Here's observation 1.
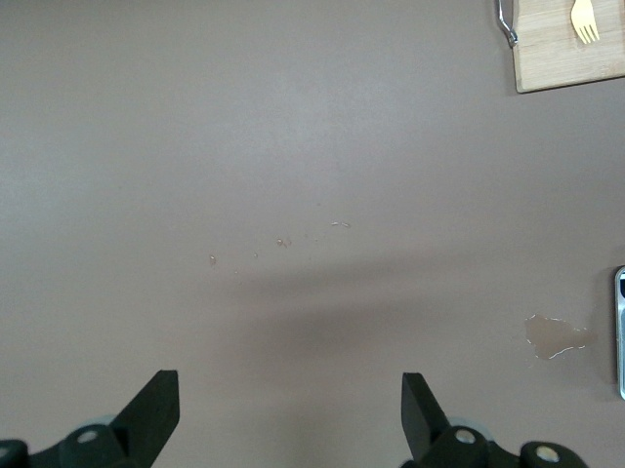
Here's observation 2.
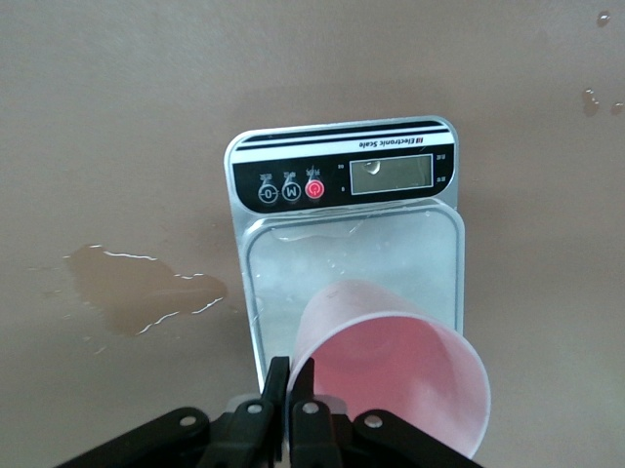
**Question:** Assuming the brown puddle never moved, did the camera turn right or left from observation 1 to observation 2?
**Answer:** Right.

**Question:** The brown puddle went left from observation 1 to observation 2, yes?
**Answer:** Yes.

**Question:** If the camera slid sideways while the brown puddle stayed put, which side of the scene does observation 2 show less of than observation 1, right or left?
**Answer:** Left.

